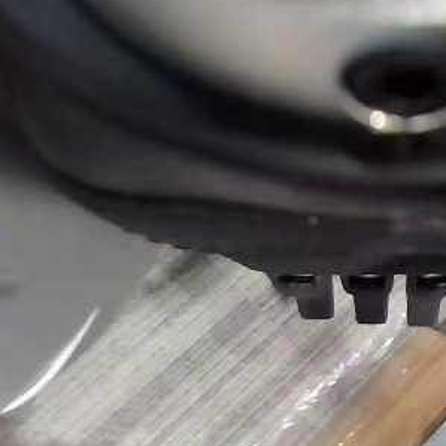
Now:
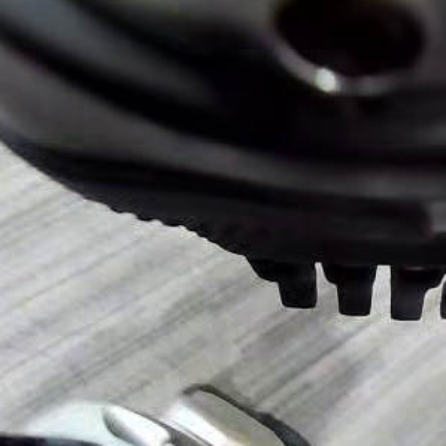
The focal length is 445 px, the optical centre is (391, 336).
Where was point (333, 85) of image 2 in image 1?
moved
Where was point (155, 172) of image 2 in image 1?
on the gripper
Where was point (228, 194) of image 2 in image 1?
on the gripper
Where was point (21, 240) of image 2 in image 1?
out of view
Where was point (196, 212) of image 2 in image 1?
on the gripper
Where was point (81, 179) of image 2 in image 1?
on the gripper
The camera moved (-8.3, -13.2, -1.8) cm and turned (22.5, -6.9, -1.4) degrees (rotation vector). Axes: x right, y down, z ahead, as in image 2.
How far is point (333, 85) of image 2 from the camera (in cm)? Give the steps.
Same point in image 1: it moved, so can't triangulate
Estimated depth ≈ 4.5 cm
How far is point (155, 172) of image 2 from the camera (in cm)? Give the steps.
Same point in image 1: it moves with the camera, so can't triangulate
Estimated depth ≈ 5.5 cm
